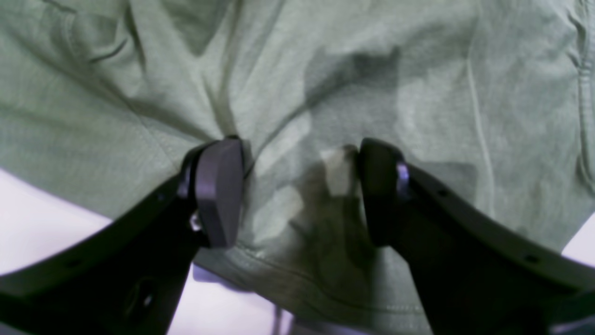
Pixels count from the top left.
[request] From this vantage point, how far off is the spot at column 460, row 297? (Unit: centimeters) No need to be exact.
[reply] 6
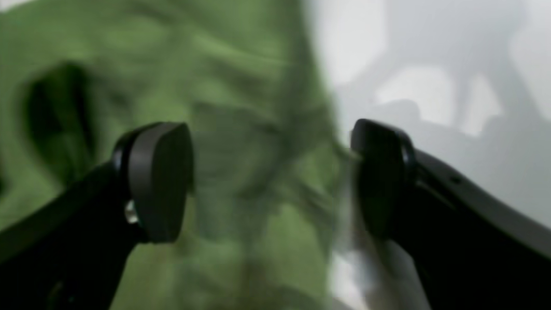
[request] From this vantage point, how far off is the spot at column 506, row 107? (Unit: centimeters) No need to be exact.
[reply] 11
